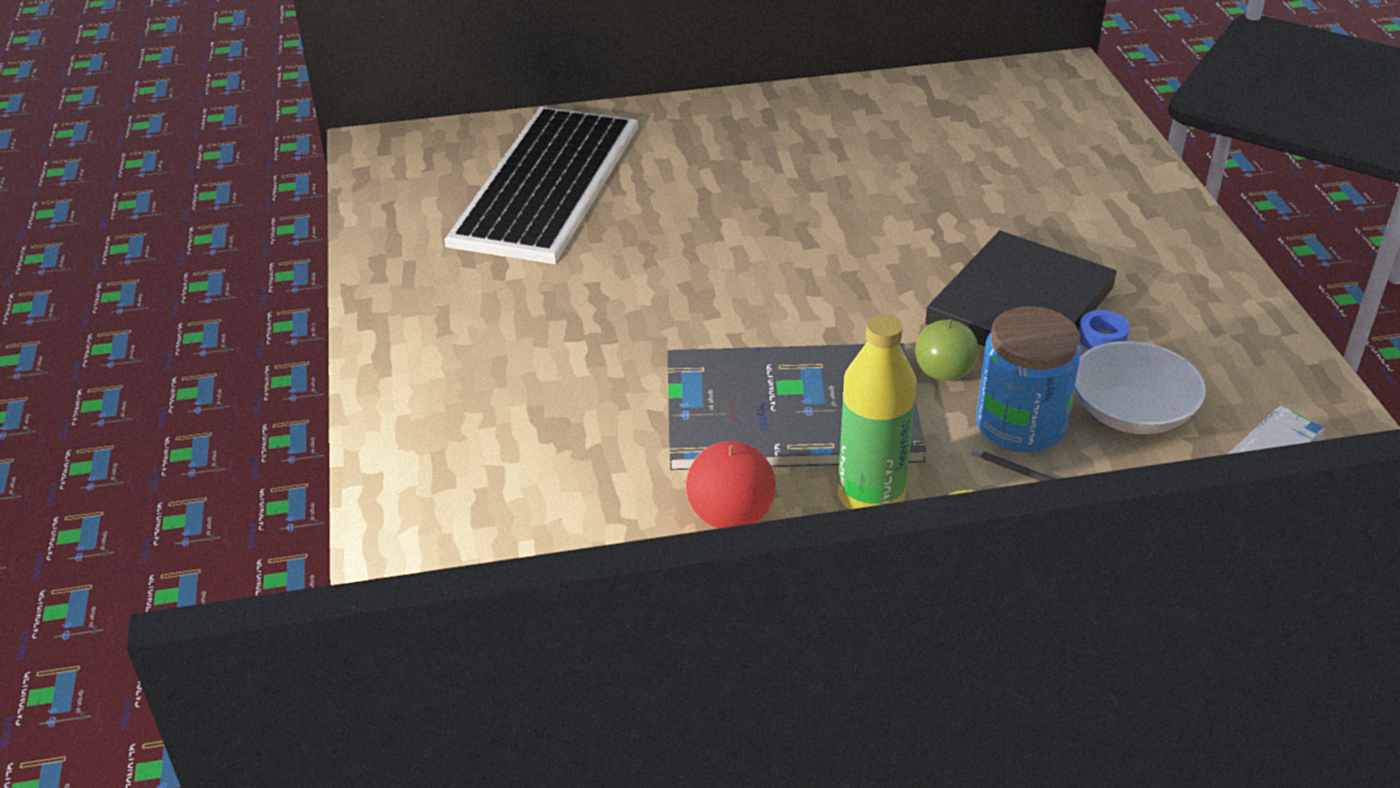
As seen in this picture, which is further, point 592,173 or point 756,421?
point 592,173

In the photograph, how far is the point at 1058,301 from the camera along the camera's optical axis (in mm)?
1583

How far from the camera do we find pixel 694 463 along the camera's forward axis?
1.35 metres

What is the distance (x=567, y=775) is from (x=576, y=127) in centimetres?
122.4

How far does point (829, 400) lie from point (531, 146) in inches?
22.80

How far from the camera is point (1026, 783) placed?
2.826ft

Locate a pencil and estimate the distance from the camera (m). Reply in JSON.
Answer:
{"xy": [1010, 465], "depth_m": 1.422}

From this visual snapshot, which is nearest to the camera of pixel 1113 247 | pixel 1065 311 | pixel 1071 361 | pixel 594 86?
pixel 1071 361

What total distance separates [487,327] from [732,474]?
1.307ft

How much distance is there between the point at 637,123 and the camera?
6.232ft

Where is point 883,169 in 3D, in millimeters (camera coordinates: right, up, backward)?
(218, 267, -1827)

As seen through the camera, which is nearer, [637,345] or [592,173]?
[637,345]

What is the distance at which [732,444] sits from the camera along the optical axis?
53.26 inches

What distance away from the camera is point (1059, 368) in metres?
1.38

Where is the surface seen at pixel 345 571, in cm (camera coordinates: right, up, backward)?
(-31.0, -15.5, -134.1)

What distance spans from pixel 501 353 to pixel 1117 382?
618 millimetres

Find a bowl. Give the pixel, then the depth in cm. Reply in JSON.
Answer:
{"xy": [1138, 387], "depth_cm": 150.7}

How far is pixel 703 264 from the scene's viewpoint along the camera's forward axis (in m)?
1.68

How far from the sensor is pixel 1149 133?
1880 millimetres
